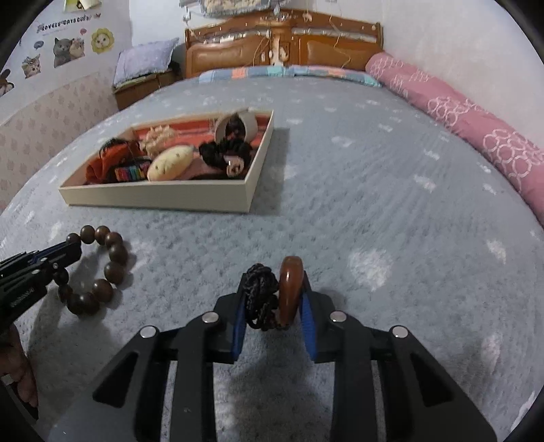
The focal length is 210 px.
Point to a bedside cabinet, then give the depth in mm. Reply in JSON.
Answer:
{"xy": [143, 85], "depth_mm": 1301}

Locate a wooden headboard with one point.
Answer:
(282,41)

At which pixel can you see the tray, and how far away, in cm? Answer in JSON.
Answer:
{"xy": [153, 195], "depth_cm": 18.8}

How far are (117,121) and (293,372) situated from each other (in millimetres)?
977

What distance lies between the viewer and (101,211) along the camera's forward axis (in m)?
0.204

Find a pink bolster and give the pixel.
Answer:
(476, 122)

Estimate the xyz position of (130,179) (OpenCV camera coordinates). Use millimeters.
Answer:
(-199, -60, 238)

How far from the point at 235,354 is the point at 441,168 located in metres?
0.377

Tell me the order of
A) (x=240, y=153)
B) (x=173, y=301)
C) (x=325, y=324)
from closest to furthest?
(x=325, y=324) → (x=173, y=301) → (x=240, y=153)

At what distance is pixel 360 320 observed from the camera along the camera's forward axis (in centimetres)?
11.6

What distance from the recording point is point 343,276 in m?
0.142

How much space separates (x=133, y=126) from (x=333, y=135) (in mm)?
430

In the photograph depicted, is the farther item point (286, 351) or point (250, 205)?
point (250, 205)

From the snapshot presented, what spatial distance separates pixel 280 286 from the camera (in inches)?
3.91

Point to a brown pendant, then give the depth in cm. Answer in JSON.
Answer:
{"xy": [290, 289], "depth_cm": 9.6}

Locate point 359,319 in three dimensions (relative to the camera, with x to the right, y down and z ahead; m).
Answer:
(0.056, 0.062, 0.117)

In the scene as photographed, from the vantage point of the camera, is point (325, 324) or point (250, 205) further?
point (250, 205)

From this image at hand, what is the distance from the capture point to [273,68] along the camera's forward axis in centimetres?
113.1

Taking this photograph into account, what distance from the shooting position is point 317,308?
81 millimetres

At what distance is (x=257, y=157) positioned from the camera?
212mm

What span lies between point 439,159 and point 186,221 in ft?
1.370

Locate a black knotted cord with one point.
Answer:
(260, 292)

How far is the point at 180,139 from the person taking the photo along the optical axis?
0.339m
